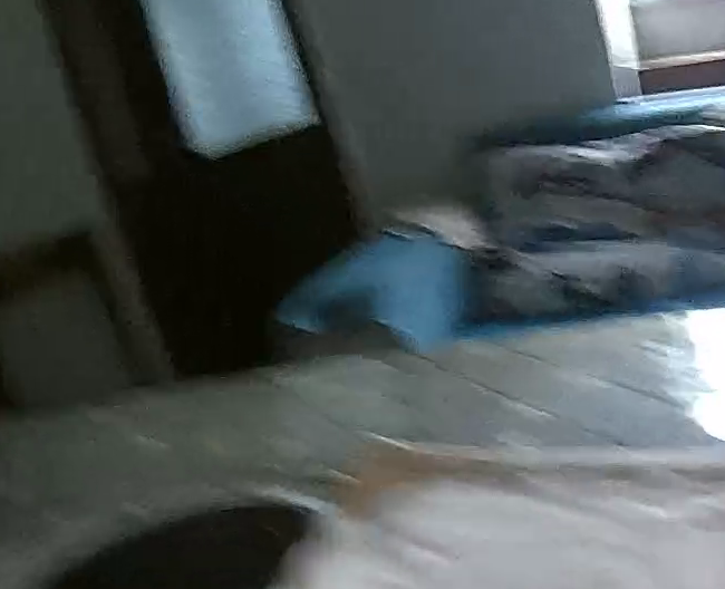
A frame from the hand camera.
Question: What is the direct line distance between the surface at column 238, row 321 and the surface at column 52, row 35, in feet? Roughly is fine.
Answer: Roughly 4 ft.

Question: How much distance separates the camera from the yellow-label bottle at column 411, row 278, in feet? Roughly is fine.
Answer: I can't find the yellow-label bottle in this picture.

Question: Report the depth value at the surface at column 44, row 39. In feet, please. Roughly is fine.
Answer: It's roughly 8 ft from the lens.

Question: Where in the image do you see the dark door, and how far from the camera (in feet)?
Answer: column 202, row 46, 9 ft

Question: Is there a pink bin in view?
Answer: No.

